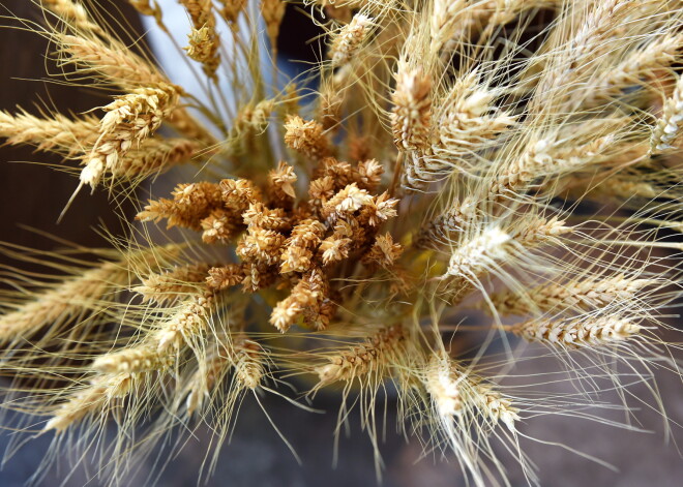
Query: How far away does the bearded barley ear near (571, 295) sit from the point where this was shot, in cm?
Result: about 33.7 centimetres
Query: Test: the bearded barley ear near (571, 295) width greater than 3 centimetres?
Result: no
